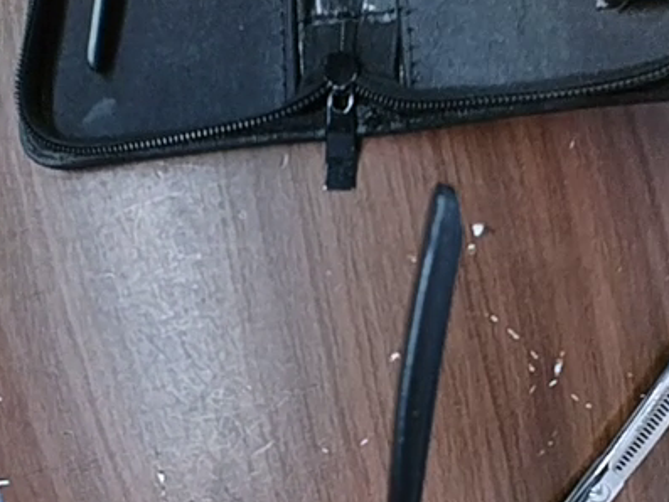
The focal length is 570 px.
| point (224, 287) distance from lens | 6.6 inches |
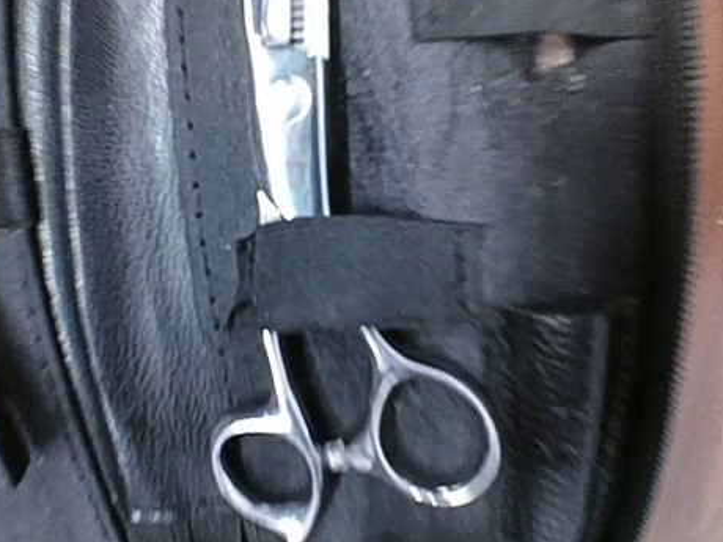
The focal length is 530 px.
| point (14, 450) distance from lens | 3.4 inches |
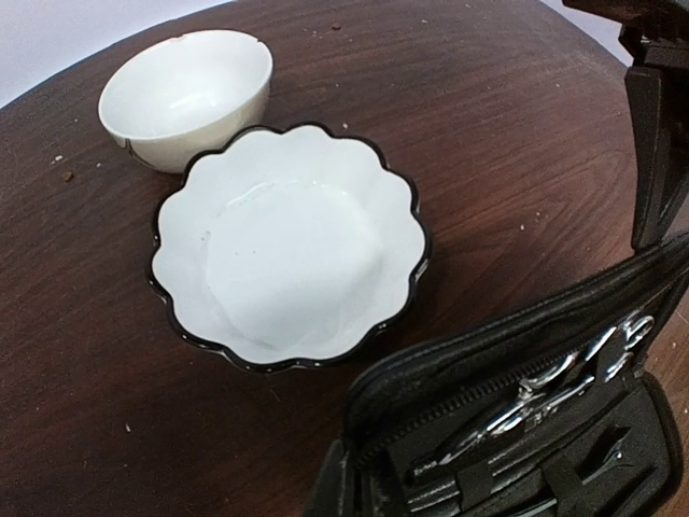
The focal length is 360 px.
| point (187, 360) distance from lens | 7.1 inches |
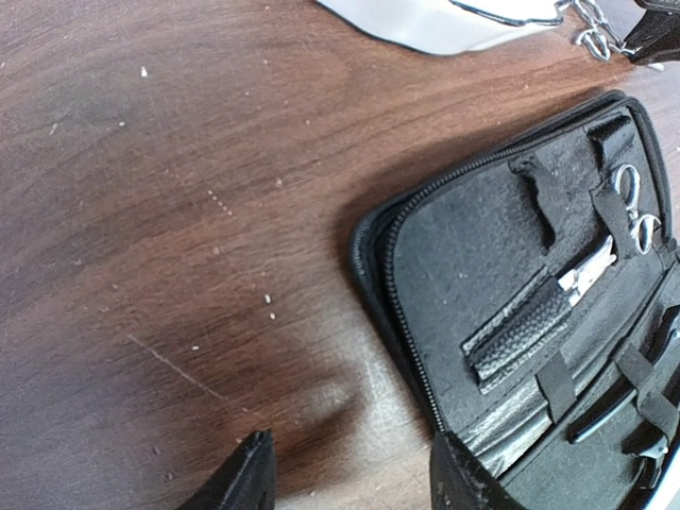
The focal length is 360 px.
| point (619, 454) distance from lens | 5.2 inches |
